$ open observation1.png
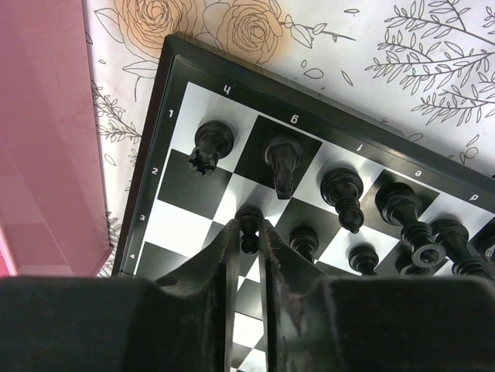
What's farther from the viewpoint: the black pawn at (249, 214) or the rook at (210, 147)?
the black pawn

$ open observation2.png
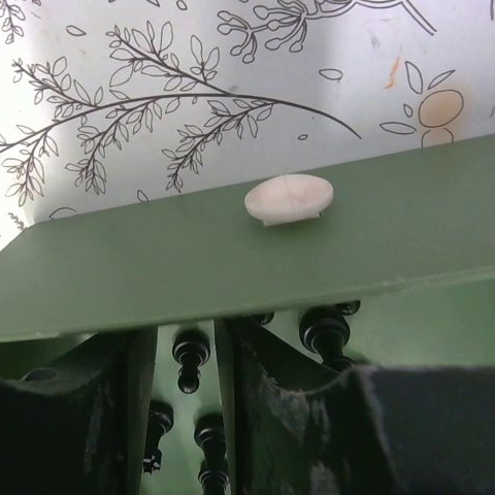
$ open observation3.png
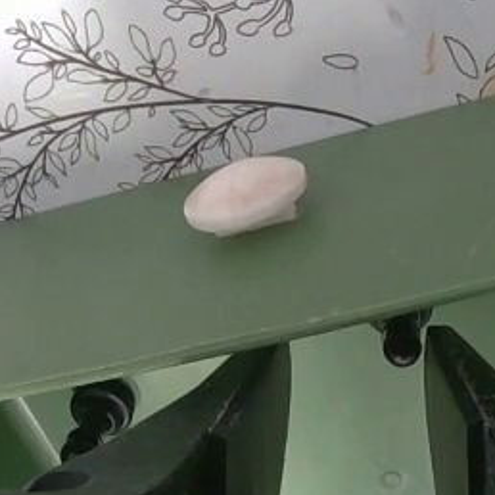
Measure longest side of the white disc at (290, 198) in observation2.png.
approx. 0.9 inches

